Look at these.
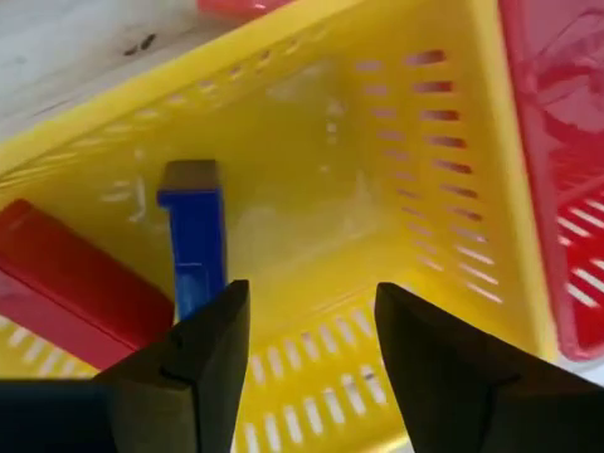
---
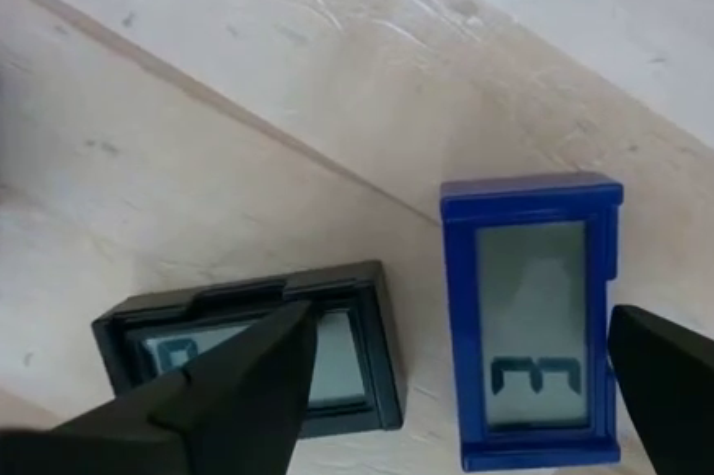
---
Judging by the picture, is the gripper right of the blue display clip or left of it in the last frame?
left
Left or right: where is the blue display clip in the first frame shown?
left
